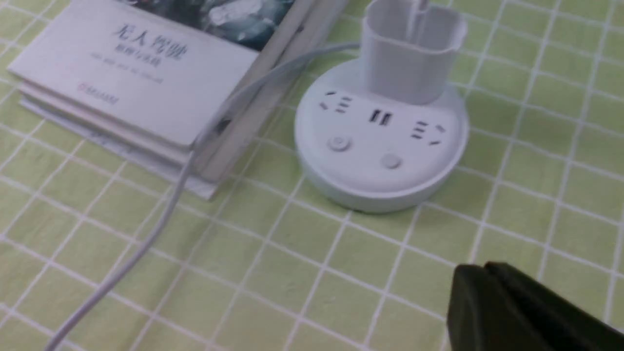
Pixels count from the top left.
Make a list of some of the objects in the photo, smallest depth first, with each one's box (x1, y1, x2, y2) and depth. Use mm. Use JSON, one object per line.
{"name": "round white power strip", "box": [295, 60, 469, 213], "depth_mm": 329}
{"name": "white power plug", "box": [295, 0, 469, 213], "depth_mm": 336}
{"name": "white book", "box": [9, 0, 347, 198], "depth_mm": 357}

